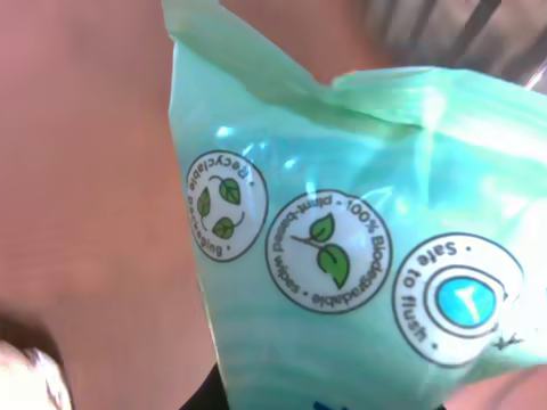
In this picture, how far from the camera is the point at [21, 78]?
roughly 37.8 cm
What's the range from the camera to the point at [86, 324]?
roughly 34.1 cm
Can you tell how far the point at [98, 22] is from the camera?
roughly 38.2 cm
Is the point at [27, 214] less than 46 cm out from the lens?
yes
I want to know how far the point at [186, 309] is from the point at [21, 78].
roughly 28.6 cm
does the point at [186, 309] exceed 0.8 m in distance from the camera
no
